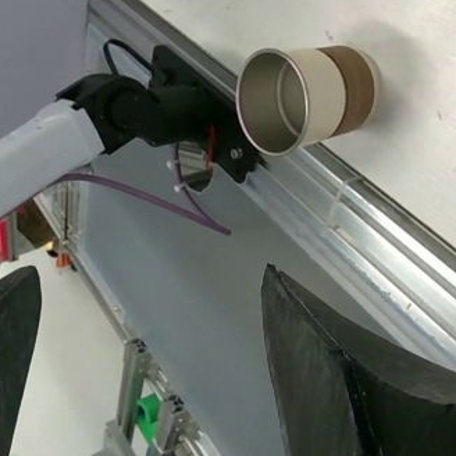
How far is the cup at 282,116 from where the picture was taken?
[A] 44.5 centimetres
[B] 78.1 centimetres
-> A
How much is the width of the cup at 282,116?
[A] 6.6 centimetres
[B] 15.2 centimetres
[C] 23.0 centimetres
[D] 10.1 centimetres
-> A
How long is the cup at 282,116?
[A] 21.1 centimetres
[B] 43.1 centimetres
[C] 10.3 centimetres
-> C
